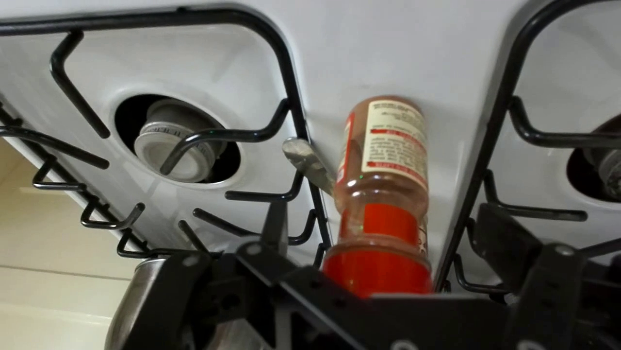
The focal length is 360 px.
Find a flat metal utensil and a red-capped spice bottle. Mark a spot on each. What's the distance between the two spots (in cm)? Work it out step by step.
Flat metal utensil: at (310, 163), depth: about 23.3 cm
Red-capped spice bottle: at (383, 180), depth: about 15.2 cm
Gap across the image: about 3.3 cm
Depth gap = 23.3 - 15.2 = 8.1 cm
Total distance = sqrt(gap across the image^2 + depth gap^2) = sqrt(3.3^2 + 8.1^2) = 8.7 cm
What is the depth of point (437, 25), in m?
0.154
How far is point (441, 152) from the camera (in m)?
0.212
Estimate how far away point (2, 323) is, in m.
0.925
